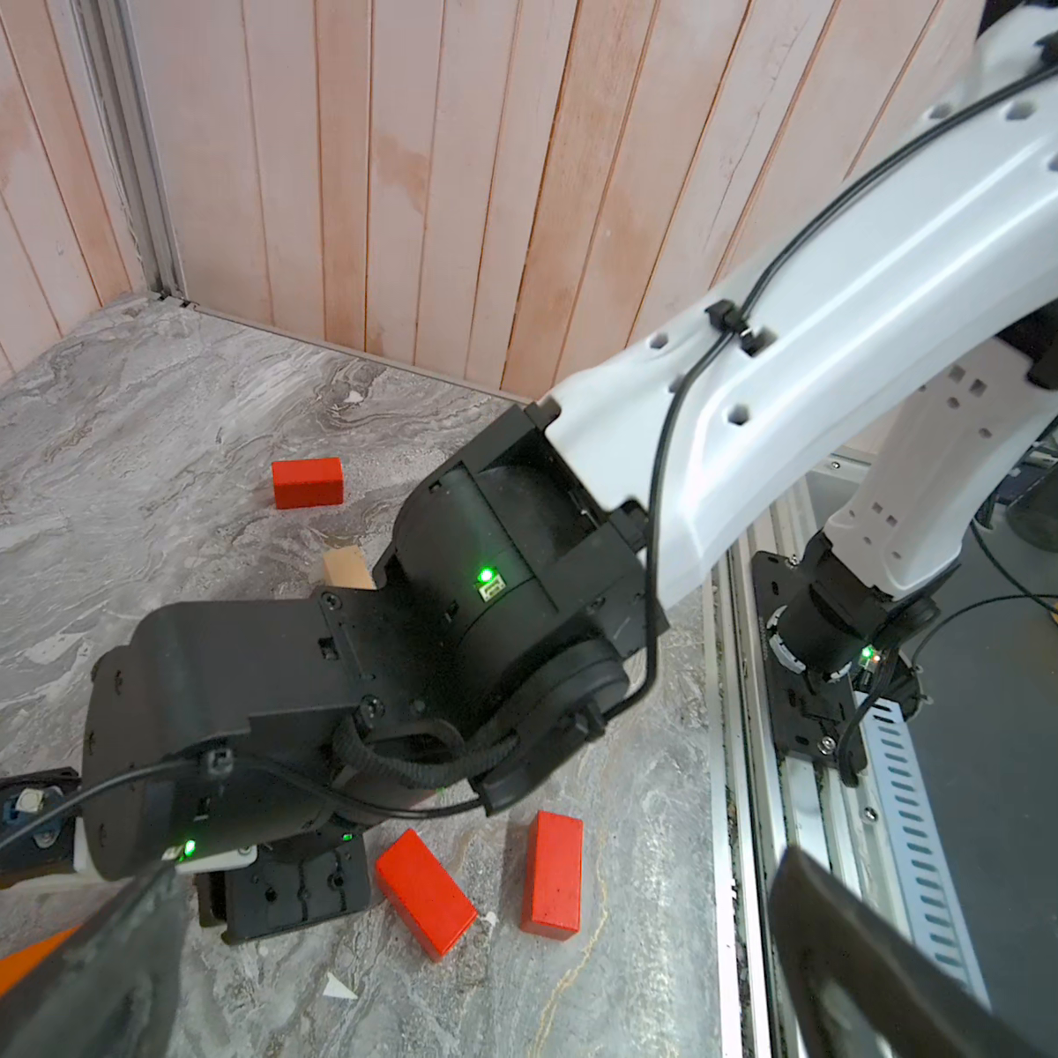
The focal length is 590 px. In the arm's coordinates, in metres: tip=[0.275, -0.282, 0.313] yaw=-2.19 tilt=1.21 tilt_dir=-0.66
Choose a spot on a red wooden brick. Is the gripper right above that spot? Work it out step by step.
Red wooden brick: at (424, 894)
Spot straight below the gripper: (412, 1044)
Offset right in the picture ≈ 0.001 m
Offset up in the picture ≈ 0.061 m
Picture right, in the arm's axes = (cos(yaw), sin(yaw)) = (cos(-2.19), sin(-2.19)) = (-0.580, -0.814)
Picture up, in the arm's axes = (-sin(yaw), cos(yaw)) = (0.814, -0.580)
Move = offset right × picture right + offset up × picture up = 0.001 × (-0.580, -0.814) + 0.061 × (0.814, -0.580) = (0.049, -0.036) m
Target = tip + move = (0.275, -0.282) + (0.049, -0.036) = (0.324, -0.318) m
Distance to move = √(0.049² + (-0.036)²) = 0.061 m
Lined up (within 0.02 m)? 0.061 ≥ 0.02, so no
